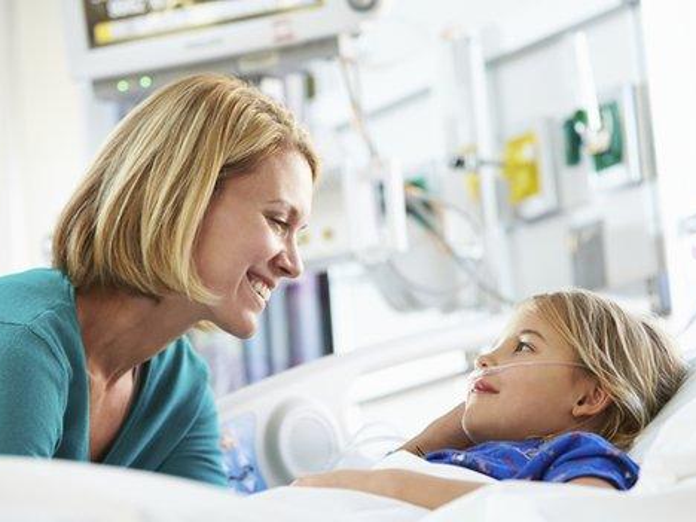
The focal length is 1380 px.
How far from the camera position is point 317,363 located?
2832 mm

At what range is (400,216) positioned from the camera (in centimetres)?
392

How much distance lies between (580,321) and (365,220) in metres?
1.86

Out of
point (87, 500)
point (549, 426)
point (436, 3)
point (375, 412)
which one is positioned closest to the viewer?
point (87, 500)

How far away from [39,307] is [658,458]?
3.28 feet

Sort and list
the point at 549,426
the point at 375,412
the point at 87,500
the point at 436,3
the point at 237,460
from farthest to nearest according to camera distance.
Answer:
the point at 436,3, the point at 375,412, the point at 237,460, the point at 549,426, the point at 87,500

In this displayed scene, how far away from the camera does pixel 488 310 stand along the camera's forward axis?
416 centimetres

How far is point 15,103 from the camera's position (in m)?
5.13

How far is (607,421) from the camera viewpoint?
2.10m

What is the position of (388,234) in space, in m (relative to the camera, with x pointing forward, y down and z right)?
(3.92, -0.08, 0.12)

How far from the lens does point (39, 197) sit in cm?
509

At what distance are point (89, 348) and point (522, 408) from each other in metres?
0.71

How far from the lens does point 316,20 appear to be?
12.9 ft

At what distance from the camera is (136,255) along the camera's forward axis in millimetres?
2176

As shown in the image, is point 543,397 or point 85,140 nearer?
point 543,397

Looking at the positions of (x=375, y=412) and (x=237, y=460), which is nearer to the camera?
(x=237, y=460)

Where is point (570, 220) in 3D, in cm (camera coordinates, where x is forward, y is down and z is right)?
(401, -12, 65)

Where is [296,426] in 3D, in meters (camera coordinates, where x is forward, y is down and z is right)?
(2.72, 0.32, -0.10)

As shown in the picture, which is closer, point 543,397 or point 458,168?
point 543,397

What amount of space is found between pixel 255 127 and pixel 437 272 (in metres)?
2.18

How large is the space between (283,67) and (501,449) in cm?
232

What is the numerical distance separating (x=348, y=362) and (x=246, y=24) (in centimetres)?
152

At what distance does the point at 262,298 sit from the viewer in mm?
2285
